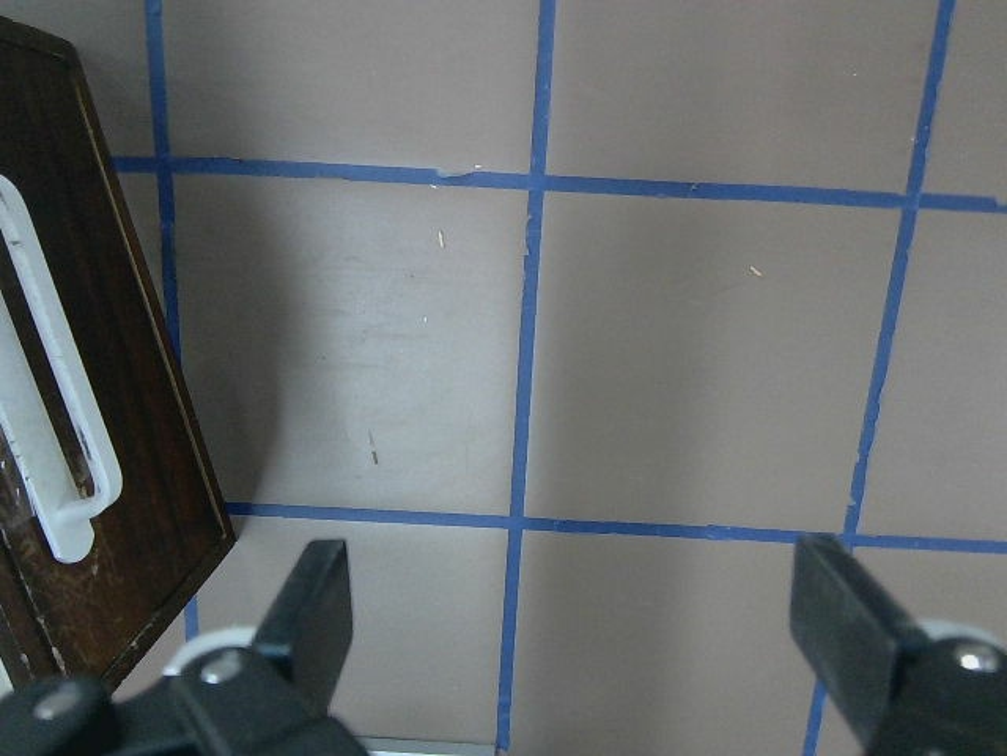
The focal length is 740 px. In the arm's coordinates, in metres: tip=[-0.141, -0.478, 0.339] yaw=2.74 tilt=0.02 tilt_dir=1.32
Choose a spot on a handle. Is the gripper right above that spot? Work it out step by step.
Handle: pixel (65, 515)
Where the gripper would land: (543, 316)
Error right in the image: about -0.231 m
Error up in the image: about -0.067 m
Image right, in the arm's axes = (cos(yaw), sin(yaw)) = (cos(2.74), sin(2.74)) = (-0.920, 0.391)
Image up, in the arm's axes = (-sin(yaw), cos(yaw)) = (-0.391, -0.920)
Move = error right * image right + error up * image up = -0.231 * (-0.920, 0.391) + (-0.067) * (-0.391, -0.920) = (0.239, -0.029) m
Goal = tip + move = (-0.141, -0.478) + (0.239, -0.029) = (0.098, -0.507) m
Length of the move = sqrt(0.239^2 + (-0.029)^2) = 0.241 m
Lined up (within 0.02 m)? 0.241 >= 0.02, so no
